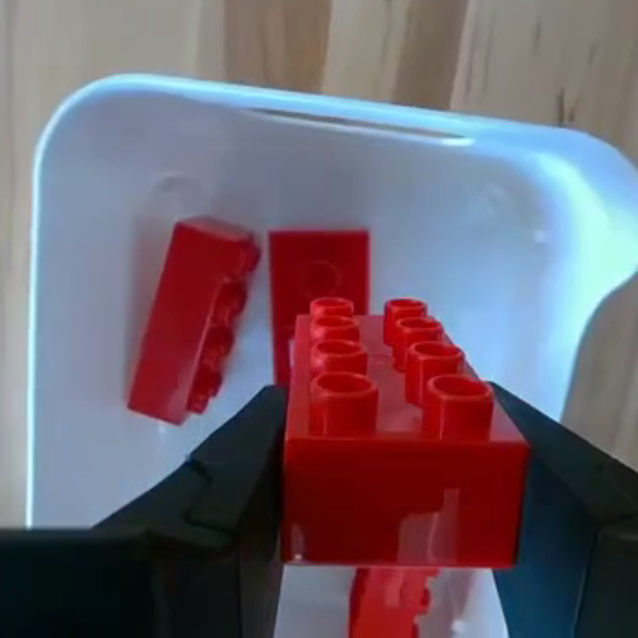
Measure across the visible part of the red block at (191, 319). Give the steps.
Physical size ≈ 2.8 cm
Opposite edges: (151, 308), (234, 332)
Apparent size = √((234 − 151)² + (332 − 308)²) = 86 px
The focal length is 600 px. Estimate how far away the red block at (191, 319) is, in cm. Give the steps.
Distance from the camera = focal length × physical size ÷ apparent size = 600 × 2.8 ÷ 86 = 19.5 cm
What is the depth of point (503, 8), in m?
0.19
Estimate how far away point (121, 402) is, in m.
0.20
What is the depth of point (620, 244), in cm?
13.8
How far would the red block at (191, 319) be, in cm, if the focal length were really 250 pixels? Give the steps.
Distance from the camera = focal length × physical size ÷ apparent size = 250 × 2.8 ÷ 86 = 8.1 cm
